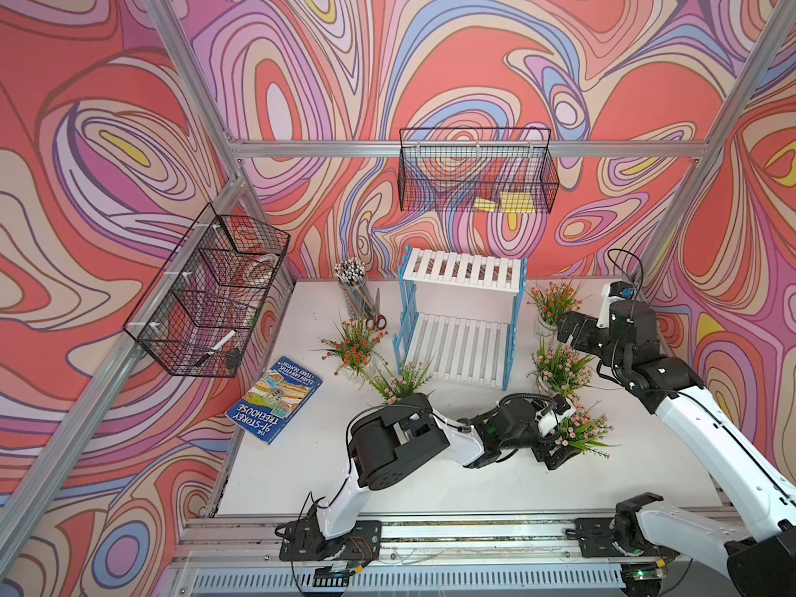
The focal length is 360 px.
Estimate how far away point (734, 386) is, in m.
0.85
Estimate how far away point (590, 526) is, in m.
0.76
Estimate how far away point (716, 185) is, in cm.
92.8
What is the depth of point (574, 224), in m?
1.13
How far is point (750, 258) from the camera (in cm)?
80.4
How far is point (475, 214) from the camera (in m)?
1.10
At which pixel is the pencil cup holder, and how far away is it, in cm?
(349, 272), 98.6 cm
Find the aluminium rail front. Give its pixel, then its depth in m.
(541, 554), 0.739 m
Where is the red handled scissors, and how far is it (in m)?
(378, 321), 1.111 m
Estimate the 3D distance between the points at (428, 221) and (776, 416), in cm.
95.2
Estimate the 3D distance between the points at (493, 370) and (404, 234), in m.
0.50
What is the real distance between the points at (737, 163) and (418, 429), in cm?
93.8
